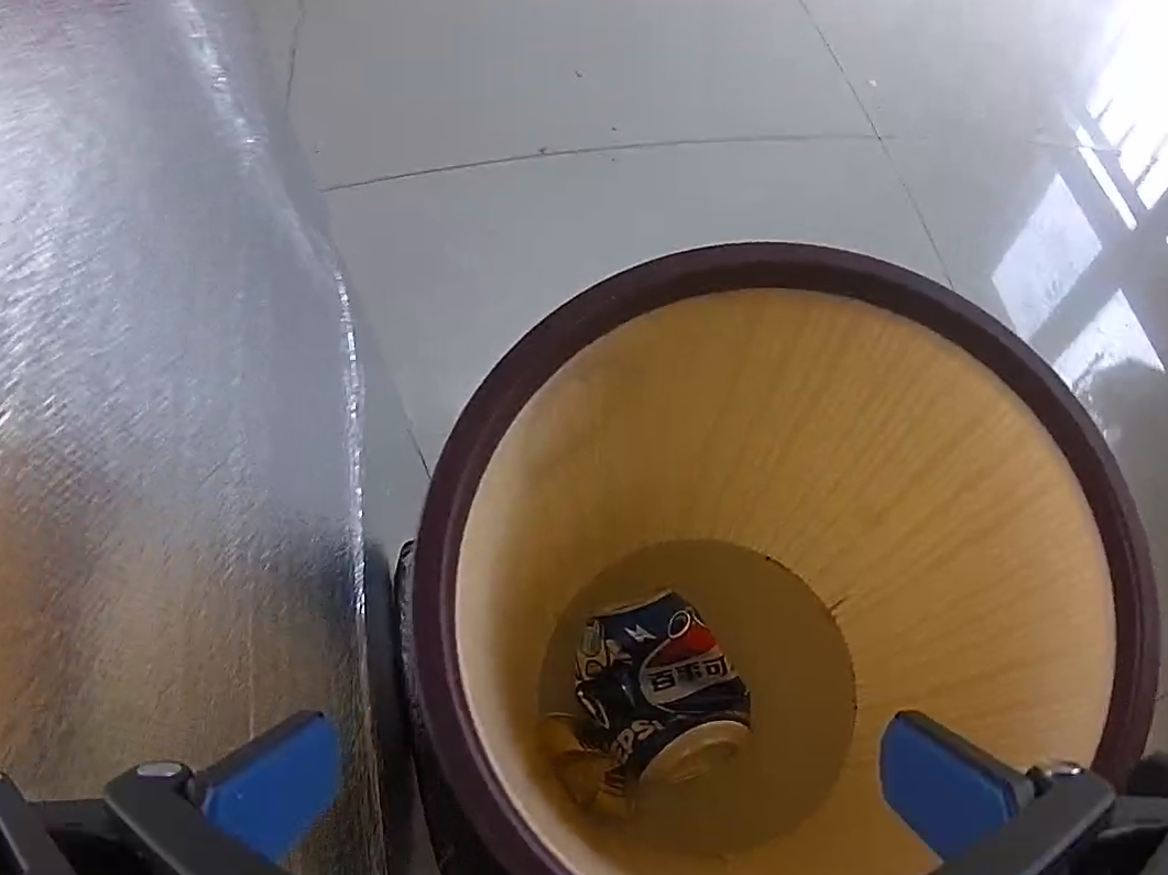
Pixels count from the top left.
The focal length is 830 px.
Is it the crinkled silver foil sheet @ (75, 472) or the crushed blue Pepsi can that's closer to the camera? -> The crinkled silver foil sheet, it seems.
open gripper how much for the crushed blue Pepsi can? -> Roughly 11.0 centimeters.
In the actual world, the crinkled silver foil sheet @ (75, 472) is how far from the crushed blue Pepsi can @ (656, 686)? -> Just about 33.4 centimeters.
